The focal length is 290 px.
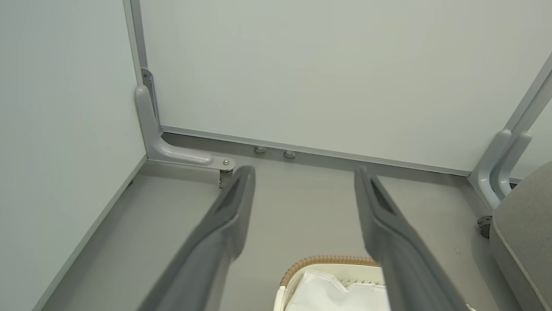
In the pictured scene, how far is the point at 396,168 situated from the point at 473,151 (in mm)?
225

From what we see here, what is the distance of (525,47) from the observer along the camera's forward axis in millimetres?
598

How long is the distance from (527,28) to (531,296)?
0.568 metres

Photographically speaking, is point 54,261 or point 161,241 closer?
point 54,261

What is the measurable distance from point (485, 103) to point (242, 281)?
2.385 feet

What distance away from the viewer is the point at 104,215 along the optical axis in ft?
1.805

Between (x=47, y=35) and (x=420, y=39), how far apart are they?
0.669 metres

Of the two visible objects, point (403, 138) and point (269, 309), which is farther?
point (403, 138)

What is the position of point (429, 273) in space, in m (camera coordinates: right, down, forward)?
(0.035, 0.027, 0.061)

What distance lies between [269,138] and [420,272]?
2.417 feet

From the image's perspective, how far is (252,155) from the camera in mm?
873

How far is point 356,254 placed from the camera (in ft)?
2.047

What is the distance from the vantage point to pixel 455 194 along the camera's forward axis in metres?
0.829

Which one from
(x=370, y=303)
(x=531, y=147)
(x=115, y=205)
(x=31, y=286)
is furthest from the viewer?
(x=531, y=147)

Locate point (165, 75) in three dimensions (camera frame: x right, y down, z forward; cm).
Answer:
(-26.8, -19.6, 70.8)

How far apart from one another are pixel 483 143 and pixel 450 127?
125 millimetres

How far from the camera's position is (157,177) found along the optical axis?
754 millimetres

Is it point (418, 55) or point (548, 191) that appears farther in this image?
point (418, 55)

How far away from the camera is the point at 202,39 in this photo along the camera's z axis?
2.138 feet

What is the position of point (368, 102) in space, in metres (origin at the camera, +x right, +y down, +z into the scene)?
(0.236, -0.135, 0.707)

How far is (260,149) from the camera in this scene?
88.7 cm

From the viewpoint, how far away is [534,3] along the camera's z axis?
0.547 meters

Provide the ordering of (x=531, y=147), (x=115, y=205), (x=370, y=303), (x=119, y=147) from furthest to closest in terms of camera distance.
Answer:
(x=531, y=147), (x=115, y=205), (x=119, y=147), (x=370, y=303)
